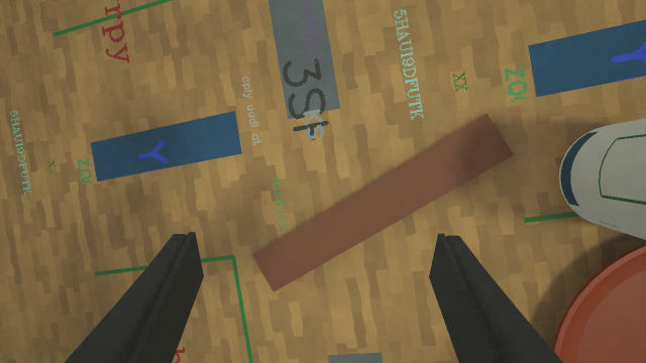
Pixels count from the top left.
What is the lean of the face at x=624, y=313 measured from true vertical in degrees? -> 90
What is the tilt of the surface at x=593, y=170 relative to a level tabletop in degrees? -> 90
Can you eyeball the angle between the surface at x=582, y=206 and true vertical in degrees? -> 0
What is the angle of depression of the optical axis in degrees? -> 77
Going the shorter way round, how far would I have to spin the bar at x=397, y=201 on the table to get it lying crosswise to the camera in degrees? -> 32
